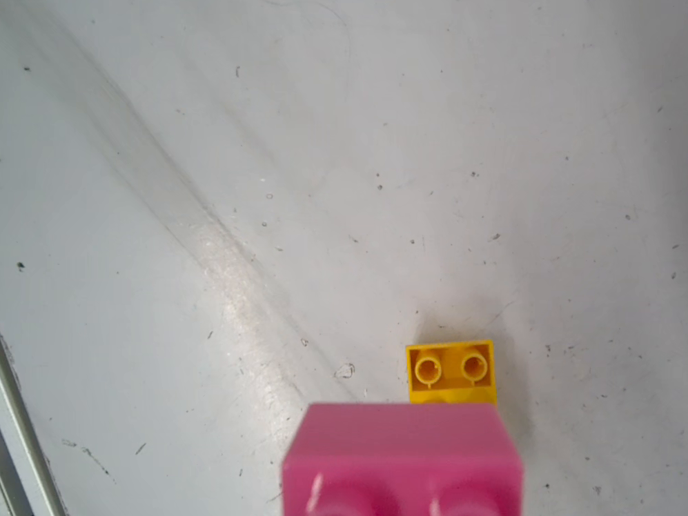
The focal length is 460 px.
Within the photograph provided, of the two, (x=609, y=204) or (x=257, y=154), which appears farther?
(x=257, y=154)

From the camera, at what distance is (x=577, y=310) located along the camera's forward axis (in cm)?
17.0

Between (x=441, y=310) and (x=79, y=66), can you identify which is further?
(x=79, y=66)

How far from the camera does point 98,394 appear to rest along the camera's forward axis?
20.5 centimetres

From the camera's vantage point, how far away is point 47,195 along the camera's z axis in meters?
0.21

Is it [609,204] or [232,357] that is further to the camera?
[232,357]

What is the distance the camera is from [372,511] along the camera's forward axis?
2.34 inches

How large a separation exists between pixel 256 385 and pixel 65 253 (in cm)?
9.3

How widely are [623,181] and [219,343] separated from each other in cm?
16.9

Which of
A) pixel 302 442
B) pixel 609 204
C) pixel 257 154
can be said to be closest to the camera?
pixel 302 442

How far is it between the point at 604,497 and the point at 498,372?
64 millimetres

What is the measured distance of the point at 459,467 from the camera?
0.06 m

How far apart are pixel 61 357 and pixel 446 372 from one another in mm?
160

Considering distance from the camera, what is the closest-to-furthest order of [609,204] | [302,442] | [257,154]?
[302,442]
[609,204]
[257,154]

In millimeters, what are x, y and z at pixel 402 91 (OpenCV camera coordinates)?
(23, -58, 180)

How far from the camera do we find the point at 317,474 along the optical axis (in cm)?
6.2

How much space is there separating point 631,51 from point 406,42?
83mm

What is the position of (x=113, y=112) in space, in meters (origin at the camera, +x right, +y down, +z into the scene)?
(-0.089, -0.052, 0.201)

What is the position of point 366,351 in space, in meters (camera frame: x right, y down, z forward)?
(0.010, 0.035, 0.185)

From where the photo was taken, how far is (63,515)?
210mm

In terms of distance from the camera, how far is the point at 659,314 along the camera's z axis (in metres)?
0.17

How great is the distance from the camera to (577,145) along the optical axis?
0.17m

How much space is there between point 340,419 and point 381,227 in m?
0.12
